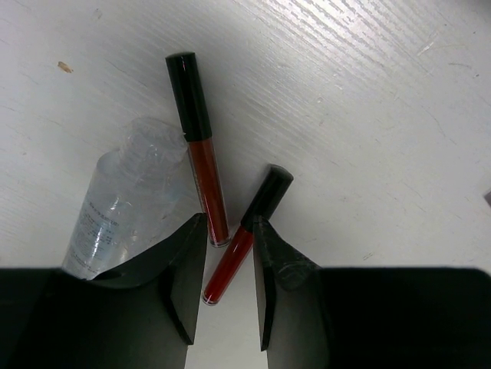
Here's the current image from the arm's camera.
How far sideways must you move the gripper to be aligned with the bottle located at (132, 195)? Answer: left 4.1 cm
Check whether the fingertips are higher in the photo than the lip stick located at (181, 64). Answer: no
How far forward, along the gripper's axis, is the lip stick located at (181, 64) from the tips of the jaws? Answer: 3.9 cm
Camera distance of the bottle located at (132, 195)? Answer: 13.1 cm
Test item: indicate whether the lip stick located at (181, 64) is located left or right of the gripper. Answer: left
